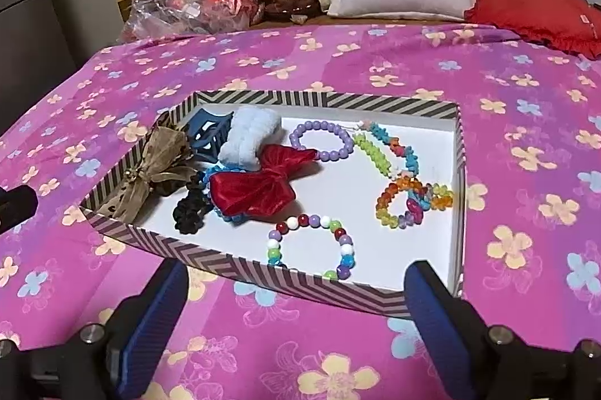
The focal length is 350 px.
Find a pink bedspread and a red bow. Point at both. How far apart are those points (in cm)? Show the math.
Pink bedspread: at (579, 210), depth: about 23.0 cm
Red bow: at (259, 194), depth: about 28.8 cm
Gap in the image plane: about 28.6 cm
Depth gap = 28.8 - 23.0 = 5.8 cm
Straight-line distance = sqrt(gap in the image plane^2 + depth gap^2) = sqrt(28.6^2 + 5.8^2) = 29.2 cm
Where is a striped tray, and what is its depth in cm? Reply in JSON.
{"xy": [354, 296], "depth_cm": 19.8}
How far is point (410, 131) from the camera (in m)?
0.35
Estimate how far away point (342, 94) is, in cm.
37.0
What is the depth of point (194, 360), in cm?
20.1
